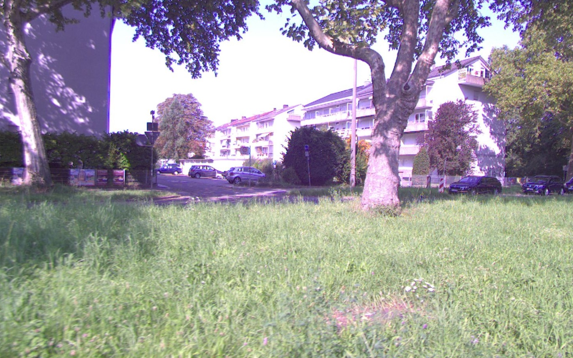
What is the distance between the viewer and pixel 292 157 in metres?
30.7

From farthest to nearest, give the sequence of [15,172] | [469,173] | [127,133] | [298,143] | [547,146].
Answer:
1. [547,146]
2. [469,173]
3. [298,143]
4. [127,133]
5. [15,172]

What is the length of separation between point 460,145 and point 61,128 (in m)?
35.1

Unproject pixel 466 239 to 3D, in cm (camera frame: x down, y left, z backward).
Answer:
(85, -265, -591)

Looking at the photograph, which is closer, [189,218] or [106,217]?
[106,217]

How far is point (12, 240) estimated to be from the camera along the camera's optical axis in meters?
4.11

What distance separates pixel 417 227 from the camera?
677 cm

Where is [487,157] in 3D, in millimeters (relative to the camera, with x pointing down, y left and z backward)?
(-2622, -26107, -51802)

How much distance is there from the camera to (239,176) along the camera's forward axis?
37597 mm

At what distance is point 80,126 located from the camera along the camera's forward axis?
26534 millimetres

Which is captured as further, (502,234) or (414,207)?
(414,207)

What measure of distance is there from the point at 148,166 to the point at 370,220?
54.6 feet

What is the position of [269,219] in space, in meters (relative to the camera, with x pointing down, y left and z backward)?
(0.70, 0.29, -7.26)

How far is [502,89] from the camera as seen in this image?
39.0 m

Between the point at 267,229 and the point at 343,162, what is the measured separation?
25.9m

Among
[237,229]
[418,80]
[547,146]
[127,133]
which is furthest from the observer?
[547,146]

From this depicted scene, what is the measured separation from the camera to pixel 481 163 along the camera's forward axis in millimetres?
51261

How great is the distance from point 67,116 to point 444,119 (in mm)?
32765

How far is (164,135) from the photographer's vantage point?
7336cm

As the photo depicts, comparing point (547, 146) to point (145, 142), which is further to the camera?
point (547, 146)

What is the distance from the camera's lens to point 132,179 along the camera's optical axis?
24.9 meters

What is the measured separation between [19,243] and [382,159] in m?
7.23

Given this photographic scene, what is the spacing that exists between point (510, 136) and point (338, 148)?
54.1 meters
